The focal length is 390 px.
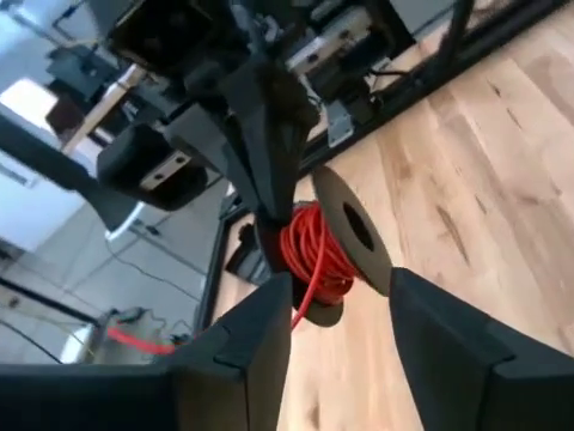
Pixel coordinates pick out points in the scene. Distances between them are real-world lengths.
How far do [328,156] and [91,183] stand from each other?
1.631 meters

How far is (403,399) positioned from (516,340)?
35.3 cm

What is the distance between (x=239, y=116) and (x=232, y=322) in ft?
0.488

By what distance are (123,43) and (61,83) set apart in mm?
4208

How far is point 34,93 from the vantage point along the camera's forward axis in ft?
12.181

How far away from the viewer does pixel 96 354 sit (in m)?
2.770

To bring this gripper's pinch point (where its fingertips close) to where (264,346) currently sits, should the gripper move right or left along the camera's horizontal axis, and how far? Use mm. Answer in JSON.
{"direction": "left", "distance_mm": 21}

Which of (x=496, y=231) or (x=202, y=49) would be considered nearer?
(x=202, y=49)

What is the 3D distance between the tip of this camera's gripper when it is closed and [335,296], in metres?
0.071

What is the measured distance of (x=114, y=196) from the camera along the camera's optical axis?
201.9cm

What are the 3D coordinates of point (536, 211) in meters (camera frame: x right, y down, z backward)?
(0.257, -0.004, -0.380)

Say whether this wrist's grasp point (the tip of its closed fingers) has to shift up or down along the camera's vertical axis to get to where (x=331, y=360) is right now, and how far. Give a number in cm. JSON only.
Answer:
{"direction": "down", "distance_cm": 15.3}

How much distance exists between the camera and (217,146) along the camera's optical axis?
0.208 m

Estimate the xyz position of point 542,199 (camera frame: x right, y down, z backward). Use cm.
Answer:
(26.5, -1.7, -38.4)

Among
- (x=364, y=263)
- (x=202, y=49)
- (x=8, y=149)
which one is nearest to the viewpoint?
(x=364, y=263)

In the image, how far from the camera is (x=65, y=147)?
306.7 centimetres

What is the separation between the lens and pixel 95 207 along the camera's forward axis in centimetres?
200.9

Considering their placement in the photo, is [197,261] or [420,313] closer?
[420,313]

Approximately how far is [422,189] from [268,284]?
18.34 inches

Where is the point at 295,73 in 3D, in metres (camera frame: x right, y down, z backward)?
(0.005, -0.078, -0.213)

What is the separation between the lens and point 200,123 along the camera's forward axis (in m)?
0.213

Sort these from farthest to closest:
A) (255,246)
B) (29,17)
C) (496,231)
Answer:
(29,17)
(255,246)
(496,231)

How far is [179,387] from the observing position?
1.36 inches

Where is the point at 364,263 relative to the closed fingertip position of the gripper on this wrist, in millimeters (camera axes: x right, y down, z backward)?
(15, 0, -51)

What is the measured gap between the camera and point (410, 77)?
65.0 cm

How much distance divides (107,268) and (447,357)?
4504 mm
